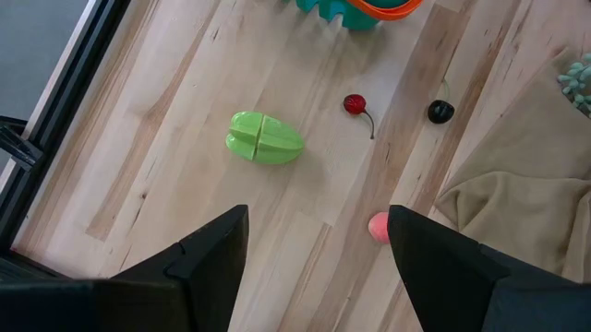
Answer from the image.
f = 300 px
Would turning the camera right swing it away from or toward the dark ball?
toward

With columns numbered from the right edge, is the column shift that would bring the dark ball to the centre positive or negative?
positive

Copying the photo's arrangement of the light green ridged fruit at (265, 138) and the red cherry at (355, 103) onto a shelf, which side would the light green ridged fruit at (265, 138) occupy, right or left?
left

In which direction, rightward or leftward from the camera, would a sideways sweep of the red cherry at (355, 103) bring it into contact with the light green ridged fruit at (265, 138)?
leftward

